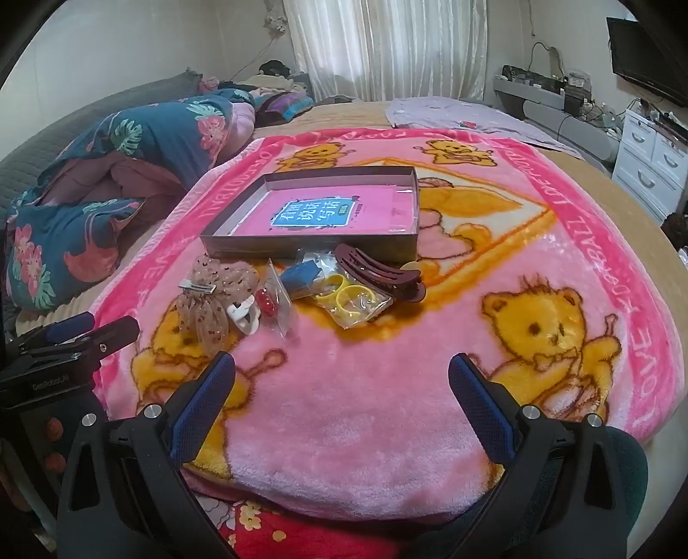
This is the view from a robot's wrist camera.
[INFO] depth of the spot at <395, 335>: 9 in
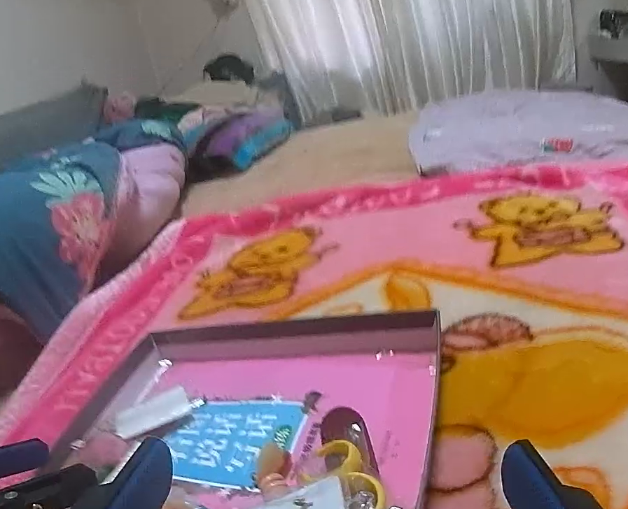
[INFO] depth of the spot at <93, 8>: 84 in
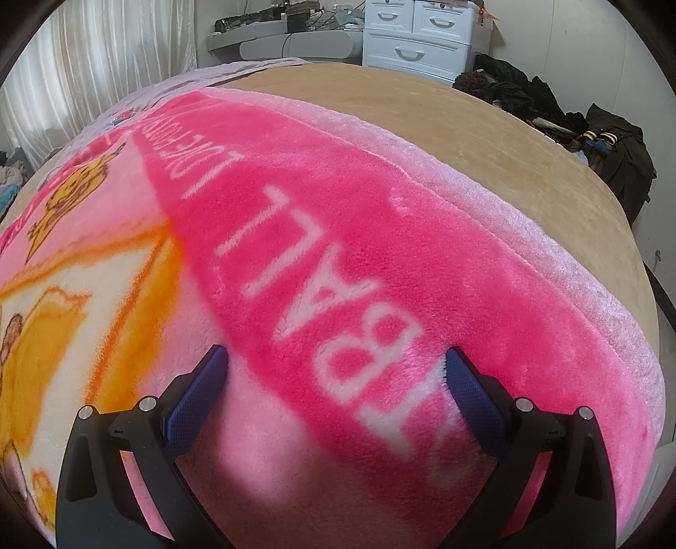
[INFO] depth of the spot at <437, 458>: 3 in
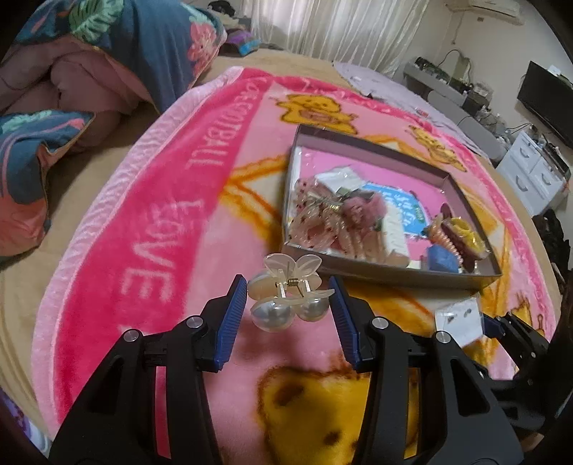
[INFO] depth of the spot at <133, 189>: 9 in
